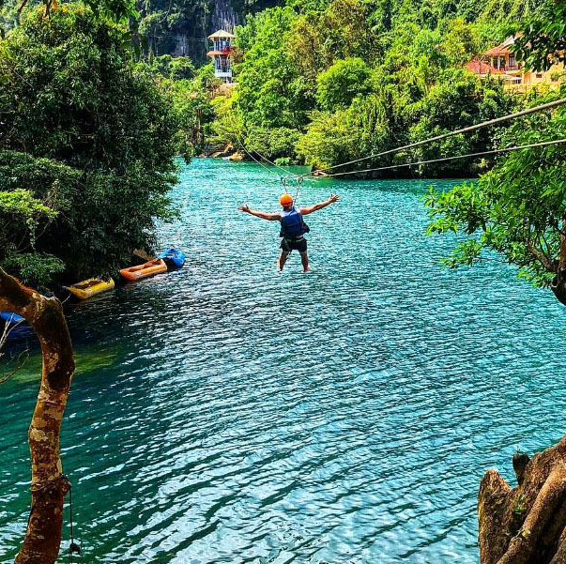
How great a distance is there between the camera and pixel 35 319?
607 cm

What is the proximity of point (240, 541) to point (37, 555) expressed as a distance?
5971mm

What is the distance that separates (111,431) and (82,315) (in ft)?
31.4

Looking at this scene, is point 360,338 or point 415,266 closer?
point 360,338

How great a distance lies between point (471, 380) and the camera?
17.8m

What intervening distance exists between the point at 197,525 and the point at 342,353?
897 cm

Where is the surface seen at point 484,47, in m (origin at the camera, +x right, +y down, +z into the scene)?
(19.14, -22.28, 66.72)

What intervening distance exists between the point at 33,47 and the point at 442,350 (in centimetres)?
1571

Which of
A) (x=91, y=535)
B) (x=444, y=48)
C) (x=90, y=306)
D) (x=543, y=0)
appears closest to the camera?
(x=543, y=0)

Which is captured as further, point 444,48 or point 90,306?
point 444,48

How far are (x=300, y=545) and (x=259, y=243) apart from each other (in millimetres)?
25699

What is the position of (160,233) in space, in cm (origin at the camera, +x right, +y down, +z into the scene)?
(-656, -265, 3937)

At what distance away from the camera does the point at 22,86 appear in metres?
23.2

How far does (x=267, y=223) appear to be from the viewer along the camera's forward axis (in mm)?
42565

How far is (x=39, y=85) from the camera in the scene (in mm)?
23460

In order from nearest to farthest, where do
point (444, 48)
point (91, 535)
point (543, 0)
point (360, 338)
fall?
point (543, 0) → point (91, 535) → point (360, 338) → point (444, 48)

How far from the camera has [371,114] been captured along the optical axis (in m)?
59.5

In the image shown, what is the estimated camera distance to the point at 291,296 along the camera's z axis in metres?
26.9

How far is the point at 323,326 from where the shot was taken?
906 inches

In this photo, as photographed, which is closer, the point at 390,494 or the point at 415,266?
the point at 390,494

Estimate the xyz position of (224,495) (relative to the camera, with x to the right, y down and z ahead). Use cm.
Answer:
(-104, 384, 1316)

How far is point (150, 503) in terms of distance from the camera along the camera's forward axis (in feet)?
42.9

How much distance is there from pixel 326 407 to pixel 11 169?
12425 mm
